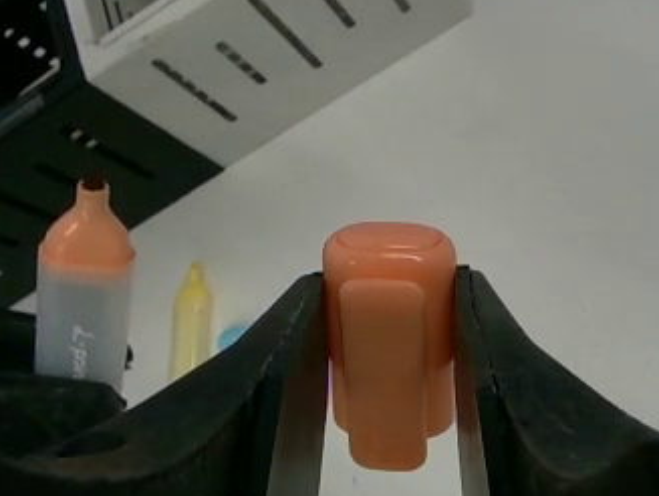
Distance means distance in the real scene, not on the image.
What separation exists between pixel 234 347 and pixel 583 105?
1.191ft

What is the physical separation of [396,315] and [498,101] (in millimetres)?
339

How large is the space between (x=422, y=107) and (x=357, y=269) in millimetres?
350

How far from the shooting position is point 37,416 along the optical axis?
0.23 metres

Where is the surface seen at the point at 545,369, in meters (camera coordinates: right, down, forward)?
(0.026, 0.015, 0.096)

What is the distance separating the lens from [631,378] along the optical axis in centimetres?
37.6

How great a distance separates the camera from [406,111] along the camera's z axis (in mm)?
476

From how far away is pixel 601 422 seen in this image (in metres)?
0.08

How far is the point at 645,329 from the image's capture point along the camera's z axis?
37.9 cm

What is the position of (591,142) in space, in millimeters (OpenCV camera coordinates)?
(142, -57, 418)

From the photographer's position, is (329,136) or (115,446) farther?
(329,136)

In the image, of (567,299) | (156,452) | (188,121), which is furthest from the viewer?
(188,121)

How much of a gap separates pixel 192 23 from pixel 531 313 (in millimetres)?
228

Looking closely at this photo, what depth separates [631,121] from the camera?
411 millimetres

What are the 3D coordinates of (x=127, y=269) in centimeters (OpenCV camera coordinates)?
(-5.2, 0.5, 21.7)

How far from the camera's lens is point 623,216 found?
0.40 metres

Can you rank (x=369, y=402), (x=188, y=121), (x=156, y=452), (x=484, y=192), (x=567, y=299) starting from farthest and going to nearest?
(x=188, y=121) > (x=484, y=192) > (x=567, y=299) > (x=369, y=402) > (x=156, y=452)

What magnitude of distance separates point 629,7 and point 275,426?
414mm

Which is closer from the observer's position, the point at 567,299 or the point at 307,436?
the point at 307,436

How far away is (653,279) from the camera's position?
383 mm

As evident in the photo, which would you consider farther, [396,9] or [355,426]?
[396,9]

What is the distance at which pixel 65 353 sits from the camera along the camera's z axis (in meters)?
0.23

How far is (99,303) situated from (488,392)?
14.9cm
